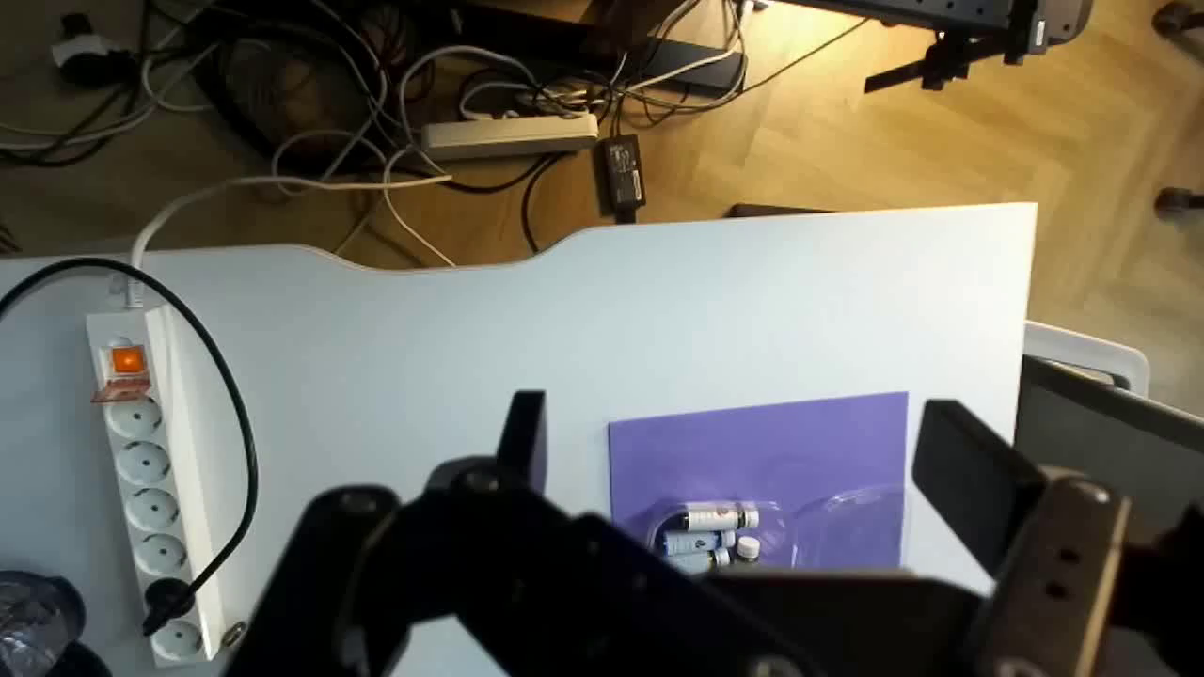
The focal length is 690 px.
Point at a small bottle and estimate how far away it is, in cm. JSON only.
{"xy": [746, 546], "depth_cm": 70.5}
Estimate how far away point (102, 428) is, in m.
0.590
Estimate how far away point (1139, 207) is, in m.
1.799
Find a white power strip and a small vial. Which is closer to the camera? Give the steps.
White power strip: at (541, 134), depth ≈ 136.6 cm
Small vial: at (679, 542), depth ≈ 69.8 cm
Compare the depths: 69.8 < 136.6
Closer: small vial
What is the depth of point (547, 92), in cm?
141.5
